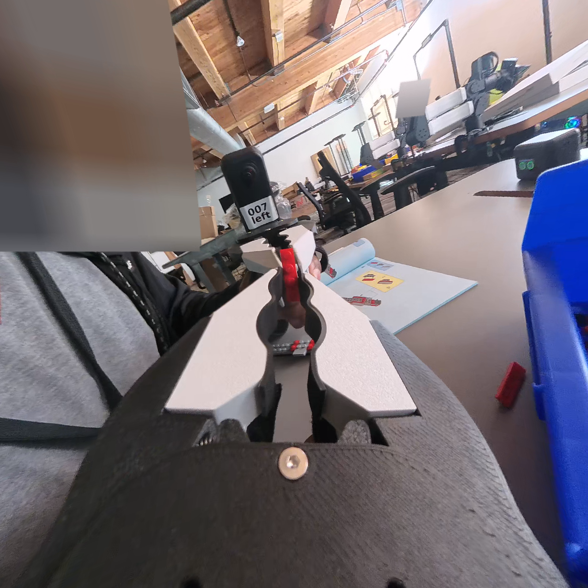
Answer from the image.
Pixel (29, 269) and pixel (550, 371): distance?
Options: 0.34 m | 0.18 m
0.34 m
Quick sanity check: pixel (63, 318) more than 0.37 m out from the camera?
Options: Yes | No
No
Pixel (29, 269) vs pixel (316, 295): is the first one farther from the camera?
Options: No | Yes
Yes
Estimate the true distance between pixel (199, 29) and pixel (244, 162).
Options: 9.22 m | 4.81 m
4.81 m
